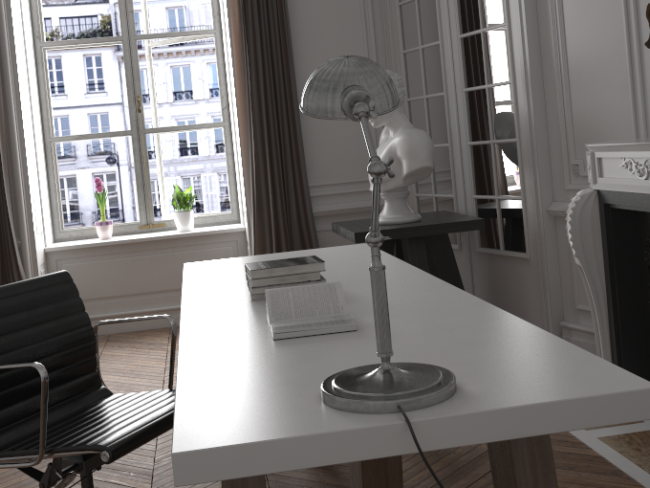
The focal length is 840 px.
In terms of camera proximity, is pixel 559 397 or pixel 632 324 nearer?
pixel 559 397

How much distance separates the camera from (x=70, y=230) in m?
6.50

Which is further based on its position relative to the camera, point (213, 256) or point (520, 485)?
point (213, 256)

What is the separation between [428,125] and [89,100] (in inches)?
191

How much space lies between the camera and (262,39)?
5.85m

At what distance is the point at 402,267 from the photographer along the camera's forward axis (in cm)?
331

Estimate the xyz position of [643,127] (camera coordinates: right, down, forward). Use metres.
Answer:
(1.51, -0.55, 4.04)

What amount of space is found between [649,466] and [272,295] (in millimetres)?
1598

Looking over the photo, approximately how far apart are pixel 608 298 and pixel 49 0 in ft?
23.8

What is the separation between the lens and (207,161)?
9441 millimetres

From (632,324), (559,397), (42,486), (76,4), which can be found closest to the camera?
(559,397)

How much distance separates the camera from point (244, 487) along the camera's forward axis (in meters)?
1.85

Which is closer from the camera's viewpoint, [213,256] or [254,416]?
[254,416]

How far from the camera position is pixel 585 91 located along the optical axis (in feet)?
14.3

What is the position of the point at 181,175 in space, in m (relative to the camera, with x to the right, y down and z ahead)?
(-1.62, -0.77, 9.43)

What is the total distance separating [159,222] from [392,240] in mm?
2283

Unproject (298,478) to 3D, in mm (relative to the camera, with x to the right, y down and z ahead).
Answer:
(-102, 885, 3294)

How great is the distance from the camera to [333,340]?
2209 mm

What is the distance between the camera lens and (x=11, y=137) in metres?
5.67

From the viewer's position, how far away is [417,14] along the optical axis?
18.3 feet

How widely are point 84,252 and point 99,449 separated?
14.1 ft

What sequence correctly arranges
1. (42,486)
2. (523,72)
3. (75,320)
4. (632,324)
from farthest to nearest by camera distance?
(523,72)
(632,324)
(75,320)
(42,486)

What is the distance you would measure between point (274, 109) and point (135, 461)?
292 centimetres
